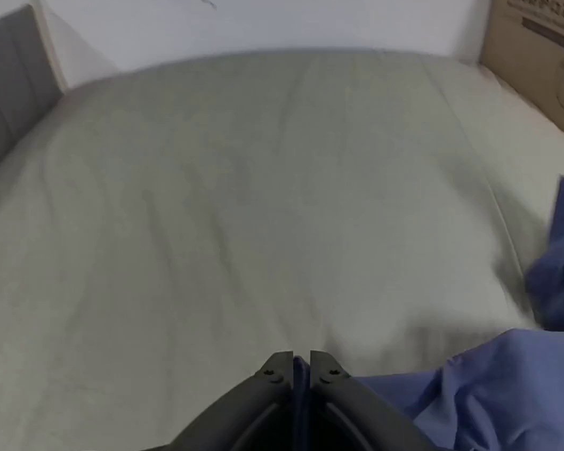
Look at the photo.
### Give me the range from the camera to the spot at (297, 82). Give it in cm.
around 63 centimeters

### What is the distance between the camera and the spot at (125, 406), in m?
around 0.21 meters

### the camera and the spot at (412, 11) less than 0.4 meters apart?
no

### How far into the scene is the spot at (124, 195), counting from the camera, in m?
around 0.39 meters

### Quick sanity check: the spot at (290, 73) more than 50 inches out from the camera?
no

